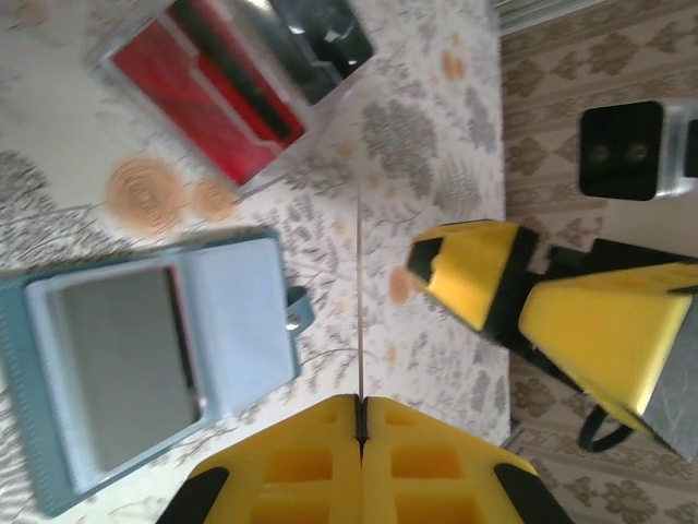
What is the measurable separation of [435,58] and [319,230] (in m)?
0.31

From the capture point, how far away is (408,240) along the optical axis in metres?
0.44

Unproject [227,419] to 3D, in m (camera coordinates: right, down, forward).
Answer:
(-0.076, 0.095, 0.257)

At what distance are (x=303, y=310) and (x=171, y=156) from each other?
0.409ft

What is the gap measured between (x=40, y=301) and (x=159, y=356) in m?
0.06

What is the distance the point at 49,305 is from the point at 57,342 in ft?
0.05

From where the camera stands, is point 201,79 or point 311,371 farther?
point 311,371

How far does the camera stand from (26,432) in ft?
0.57

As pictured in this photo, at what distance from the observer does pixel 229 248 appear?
250 millimetres

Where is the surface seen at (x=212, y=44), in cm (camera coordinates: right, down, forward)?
(-7.0, -10.8, 20.8)

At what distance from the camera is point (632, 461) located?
63.2cm

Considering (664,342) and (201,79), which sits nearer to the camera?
(664,342)

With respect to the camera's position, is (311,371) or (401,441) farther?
(311,371)

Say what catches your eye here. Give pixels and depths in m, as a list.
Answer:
- card holder (143,372): 0.207 m
- dark card (322,33): 0.249 m
- red card (224,92): 0.222 m

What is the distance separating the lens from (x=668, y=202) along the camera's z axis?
17.5cm

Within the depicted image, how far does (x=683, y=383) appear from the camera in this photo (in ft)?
0.38

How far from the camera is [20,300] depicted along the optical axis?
173 millimetres

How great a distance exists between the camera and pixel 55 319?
0.587ft
